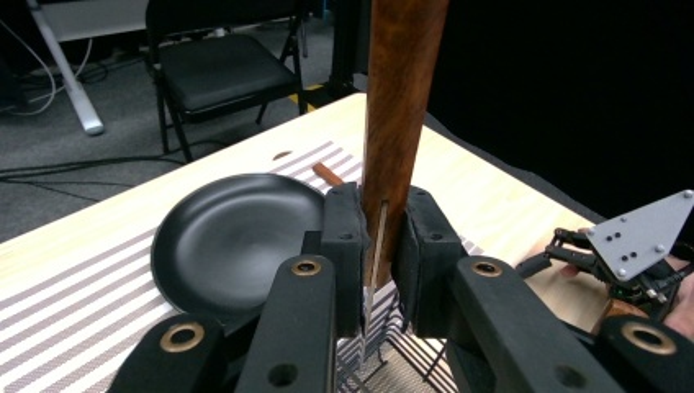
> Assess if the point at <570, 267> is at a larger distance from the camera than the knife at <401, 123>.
yes
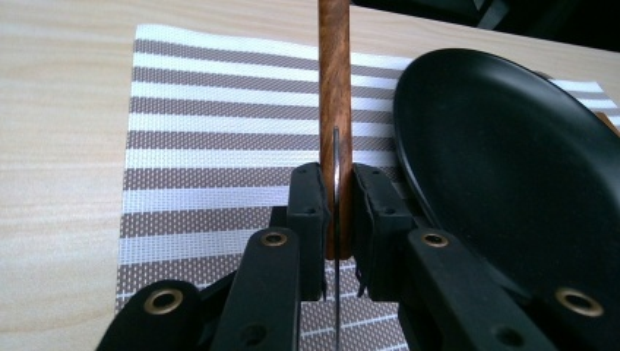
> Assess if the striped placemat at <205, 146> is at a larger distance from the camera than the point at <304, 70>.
no
